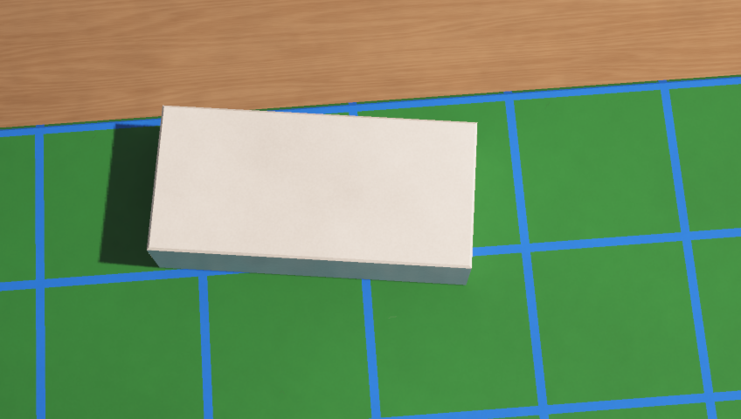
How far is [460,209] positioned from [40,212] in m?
0.151

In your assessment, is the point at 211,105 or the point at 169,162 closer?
the point at 169,162

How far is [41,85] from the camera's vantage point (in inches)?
53.58

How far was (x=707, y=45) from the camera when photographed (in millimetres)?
1370

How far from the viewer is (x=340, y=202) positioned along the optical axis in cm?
42.3

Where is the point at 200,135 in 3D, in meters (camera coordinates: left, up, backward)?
(0.058, 0.025, -0.429)

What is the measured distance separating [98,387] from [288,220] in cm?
8.9

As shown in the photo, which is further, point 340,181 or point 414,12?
point 414,12

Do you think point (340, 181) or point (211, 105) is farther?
point (211, 105)

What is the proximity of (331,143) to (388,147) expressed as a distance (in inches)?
0.76

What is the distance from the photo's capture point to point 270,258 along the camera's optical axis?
1.383 ft

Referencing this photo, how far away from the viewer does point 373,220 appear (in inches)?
16.58

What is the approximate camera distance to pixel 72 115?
53.23 inches

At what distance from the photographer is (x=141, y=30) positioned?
1378 mm

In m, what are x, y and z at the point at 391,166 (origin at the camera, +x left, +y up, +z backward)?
(-0.007, 0.015, -0.426)

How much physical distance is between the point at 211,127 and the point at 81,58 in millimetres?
984

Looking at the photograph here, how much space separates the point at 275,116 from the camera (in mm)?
431
